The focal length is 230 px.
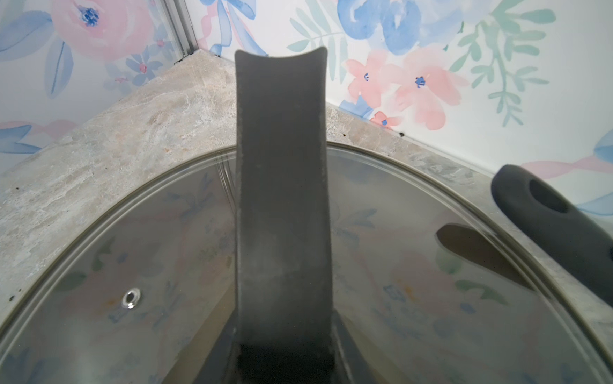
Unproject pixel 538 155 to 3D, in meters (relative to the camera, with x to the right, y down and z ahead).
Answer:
(0.267, -0.039, 0.291)

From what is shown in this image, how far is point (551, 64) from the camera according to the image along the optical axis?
0.236m

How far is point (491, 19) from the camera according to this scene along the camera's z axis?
235 millimetres

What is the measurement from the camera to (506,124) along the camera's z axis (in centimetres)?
28.7

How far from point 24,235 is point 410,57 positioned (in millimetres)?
487

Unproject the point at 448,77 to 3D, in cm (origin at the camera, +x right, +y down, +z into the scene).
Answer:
(16.5, -12.5, 28.4)

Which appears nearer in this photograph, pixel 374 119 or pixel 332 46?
pixel 332 46

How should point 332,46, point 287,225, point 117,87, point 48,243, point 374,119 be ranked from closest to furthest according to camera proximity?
point 287,225, point 48,243, point 332,46, point 374,119, point 117,87

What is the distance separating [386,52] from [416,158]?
0.131m

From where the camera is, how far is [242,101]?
0.282ft

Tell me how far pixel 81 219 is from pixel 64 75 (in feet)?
0.855

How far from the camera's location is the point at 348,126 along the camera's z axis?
0.341m

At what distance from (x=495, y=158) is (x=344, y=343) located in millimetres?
344

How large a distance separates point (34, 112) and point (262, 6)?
1.275ft

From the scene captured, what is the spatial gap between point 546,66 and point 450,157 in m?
0.125

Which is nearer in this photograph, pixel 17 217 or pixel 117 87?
pixel 17 217

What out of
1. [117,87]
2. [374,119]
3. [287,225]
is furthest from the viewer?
[117,87]

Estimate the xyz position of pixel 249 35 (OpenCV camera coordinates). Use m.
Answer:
(-0.100, -0.253, 0.393)

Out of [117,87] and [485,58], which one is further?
[117,87]

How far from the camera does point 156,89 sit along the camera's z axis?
0.379 metres

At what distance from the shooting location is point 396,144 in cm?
32.4

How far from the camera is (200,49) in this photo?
446mm

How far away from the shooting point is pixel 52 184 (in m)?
0.276
